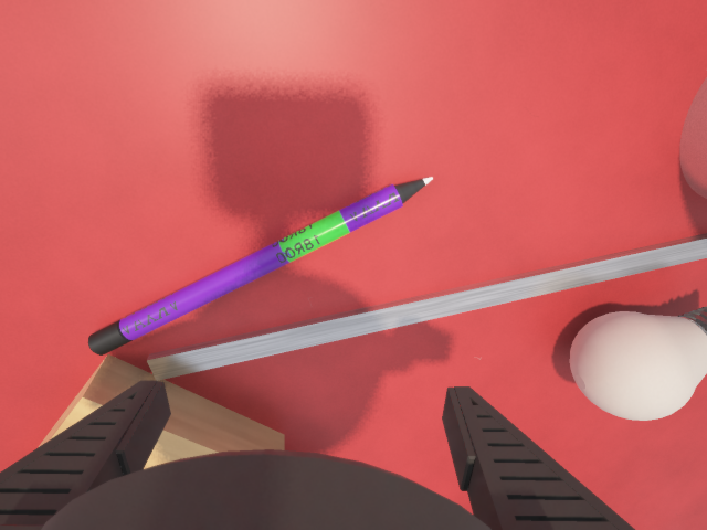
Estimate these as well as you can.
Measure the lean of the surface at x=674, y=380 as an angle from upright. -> 65°.
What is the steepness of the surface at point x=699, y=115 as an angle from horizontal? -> 83°.
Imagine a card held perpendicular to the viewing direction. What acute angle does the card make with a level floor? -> 27°.
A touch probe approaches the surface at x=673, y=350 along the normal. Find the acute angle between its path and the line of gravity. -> 52°.
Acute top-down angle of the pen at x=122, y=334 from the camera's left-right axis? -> 25°.
